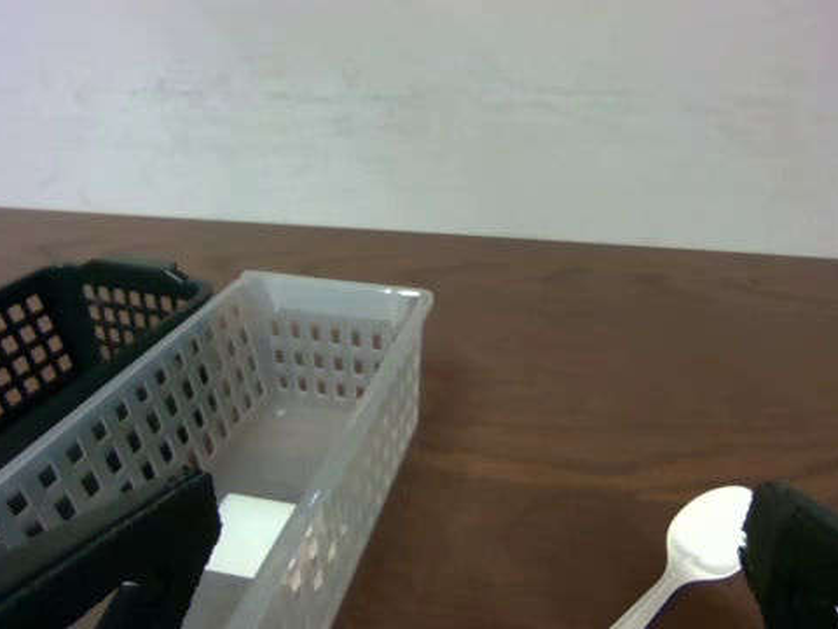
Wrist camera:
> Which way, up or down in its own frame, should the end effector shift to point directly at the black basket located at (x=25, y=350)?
down
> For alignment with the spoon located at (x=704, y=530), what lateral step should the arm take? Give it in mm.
115 to the right
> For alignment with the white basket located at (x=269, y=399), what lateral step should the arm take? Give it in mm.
141 to the left
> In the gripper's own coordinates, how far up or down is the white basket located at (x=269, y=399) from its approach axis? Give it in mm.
140 down
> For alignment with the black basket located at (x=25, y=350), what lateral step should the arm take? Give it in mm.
277 to the left
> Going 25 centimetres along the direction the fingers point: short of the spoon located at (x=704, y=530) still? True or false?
false
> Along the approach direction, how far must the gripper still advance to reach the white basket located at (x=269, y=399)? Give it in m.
0.249
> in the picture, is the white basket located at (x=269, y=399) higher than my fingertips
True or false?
true
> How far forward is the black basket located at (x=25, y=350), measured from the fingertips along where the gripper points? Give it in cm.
22.8
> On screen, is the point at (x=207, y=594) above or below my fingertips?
below
